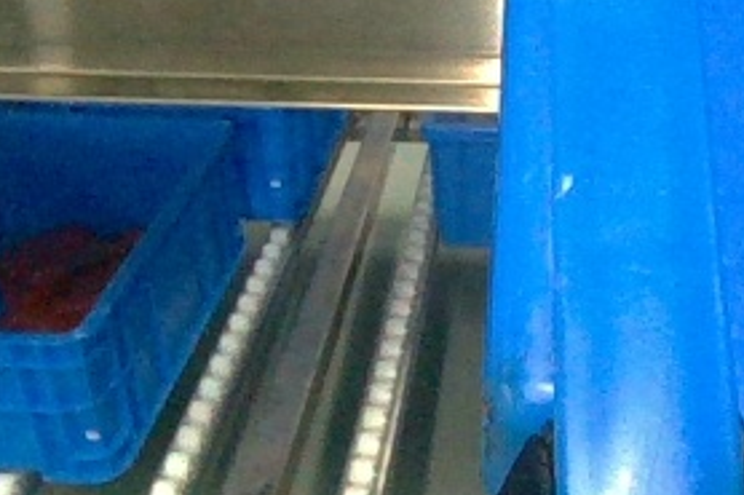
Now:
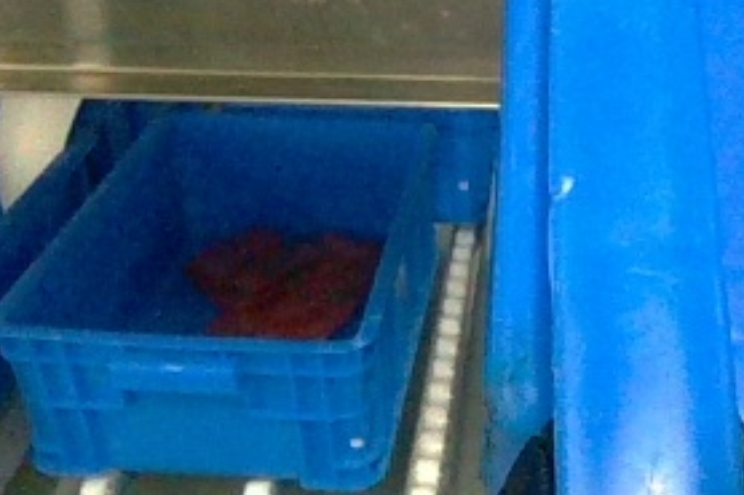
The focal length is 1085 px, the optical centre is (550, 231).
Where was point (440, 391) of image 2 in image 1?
[211, 386]
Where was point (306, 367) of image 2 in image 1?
[28, 360]
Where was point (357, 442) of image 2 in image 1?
[92, 435]
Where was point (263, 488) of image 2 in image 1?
[8, 480]
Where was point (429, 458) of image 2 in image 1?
[182, 452]
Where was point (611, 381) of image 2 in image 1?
moved
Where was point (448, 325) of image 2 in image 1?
[236, 321]
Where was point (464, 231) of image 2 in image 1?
[280, 228]
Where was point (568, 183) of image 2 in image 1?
moved
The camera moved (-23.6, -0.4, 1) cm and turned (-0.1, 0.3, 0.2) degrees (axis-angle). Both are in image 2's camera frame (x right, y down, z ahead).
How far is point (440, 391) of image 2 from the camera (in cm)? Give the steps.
In image 1: (211, 386)
Lens distortion: small
Without the rotation = (211, 386) rotated by (0.1, -0.3, -0.2) degrees = (205, 386)
Shift in x = 205 - 440 = -235 px
Pixels from centre = 205 - 550 = -345 px
Depth = (focal length * move right - pixels from centre * move ahead) / shift = (1085 * (-23.6) - (-345) * 1) / (-235) = (-25606 - (-345)) / (-235) = -25261 / (-235) = 107.5 cm
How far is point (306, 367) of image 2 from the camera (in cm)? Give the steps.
In image 1: (28, 360)
Lens distortion: small
Without the rotation = (28, 360) rotated by (0.1, -0.3, -0.2) degrees = (22, 360)
Shift in x = 22 - 306 = -284 px
Pixels from centre = 22 - 550 = -528 px
Depth = (focal length * move right - pixels from centre * move ahead) / shift = (1085 * (-23.6) - (-528) * 1) / (-284) = (-25606 - (-528)) / (-284) = -25078 / (-284) = 88.3 cm
